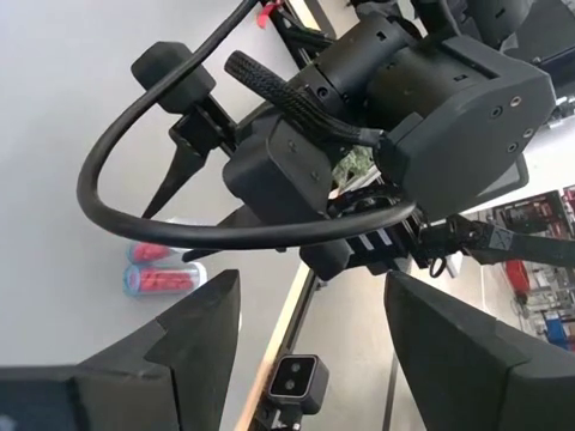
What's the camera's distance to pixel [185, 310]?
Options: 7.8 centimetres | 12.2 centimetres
7.8 centimetres
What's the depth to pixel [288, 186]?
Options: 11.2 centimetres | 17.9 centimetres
17.9 centimetres
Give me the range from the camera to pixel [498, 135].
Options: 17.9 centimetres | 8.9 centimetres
17.9 centimetres
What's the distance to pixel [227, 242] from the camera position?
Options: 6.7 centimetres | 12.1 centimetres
12.1 centimetres
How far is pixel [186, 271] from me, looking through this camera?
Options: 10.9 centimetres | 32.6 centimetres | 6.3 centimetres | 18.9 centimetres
32.6 centimetres
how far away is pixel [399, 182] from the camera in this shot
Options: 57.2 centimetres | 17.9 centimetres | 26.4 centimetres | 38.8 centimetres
17.9 centimetres
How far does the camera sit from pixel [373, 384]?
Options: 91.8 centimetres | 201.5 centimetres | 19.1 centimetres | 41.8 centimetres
201.5 centimetres
